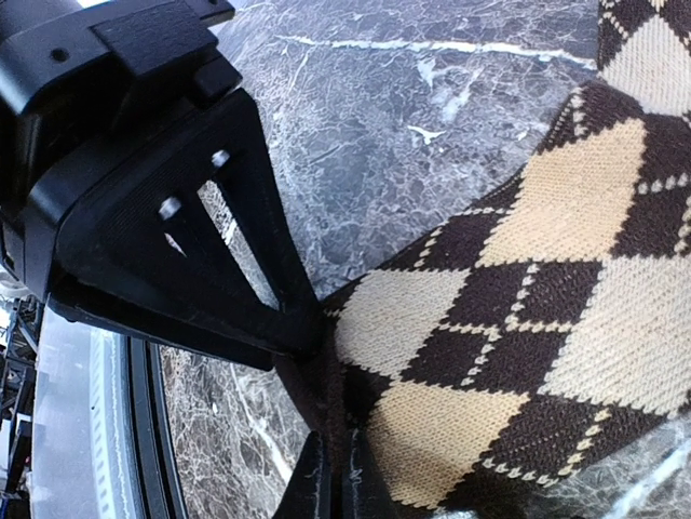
Depth ordering question: the spot at (x=183, y=52) in front of the spot at (x=374, y=433) relative to the camera? -> Yes.
Tell me the distance between the camera and the spot at (x=195, y=404). Use cm. Number only. -> 15.5
Would you say the spot at (x=111, y=353) lies more than 12 cm from where the camera is? -> Yes.
How far into the scene is the spot at (x=571, y=368), counting from the camera? Use cm. Number only. -> 6.4
